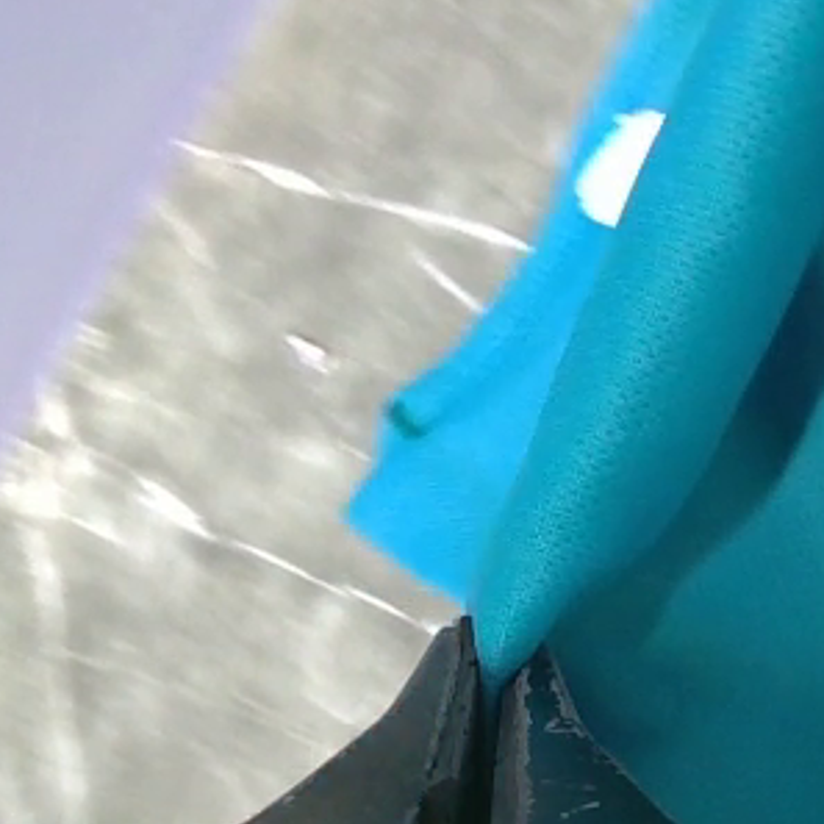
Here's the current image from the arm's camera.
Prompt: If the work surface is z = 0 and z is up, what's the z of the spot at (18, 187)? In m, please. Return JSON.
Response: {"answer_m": 0.03}

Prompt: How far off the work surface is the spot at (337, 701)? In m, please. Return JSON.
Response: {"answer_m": 0.00}

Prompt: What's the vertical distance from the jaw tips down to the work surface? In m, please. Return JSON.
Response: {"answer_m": 0.09}

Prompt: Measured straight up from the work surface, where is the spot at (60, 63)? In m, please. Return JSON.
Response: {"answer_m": 0.04}

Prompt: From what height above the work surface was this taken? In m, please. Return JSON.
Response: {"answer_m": 0.22}

